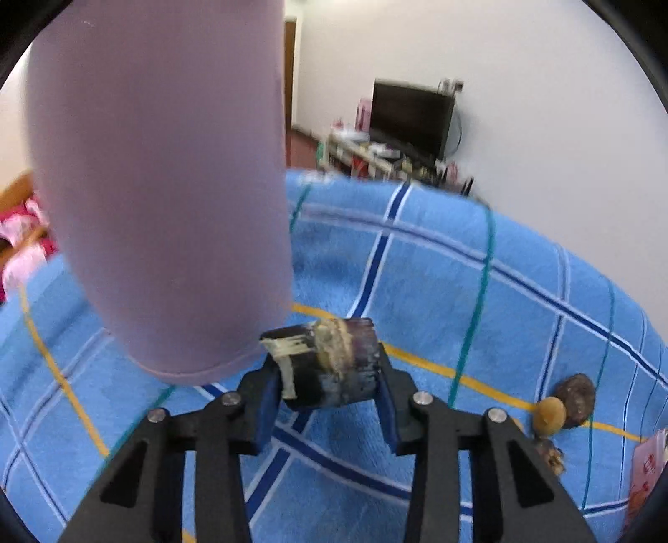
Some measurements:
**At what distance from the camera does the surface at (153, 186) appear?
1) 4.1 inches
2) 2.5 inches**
2

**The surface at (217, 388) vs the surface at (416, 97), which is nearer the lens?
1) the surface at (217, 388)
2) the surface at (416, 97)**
1

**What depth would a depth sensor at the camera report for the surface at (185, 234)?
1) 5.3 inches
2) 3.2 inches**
2

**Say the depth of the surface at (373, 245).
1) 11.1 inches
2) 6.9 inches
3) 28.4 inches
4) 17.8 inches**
2

